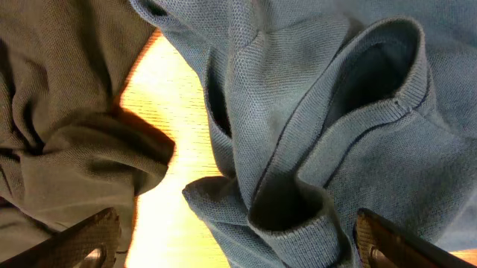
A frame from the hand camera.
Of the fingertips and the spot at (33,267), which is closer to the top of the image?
The fingertips.
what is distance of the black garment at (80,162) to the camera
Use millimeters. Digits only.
140
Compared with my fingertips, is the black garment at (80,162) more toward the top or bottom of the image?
Top.
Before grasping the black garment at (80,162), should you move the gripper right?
No.
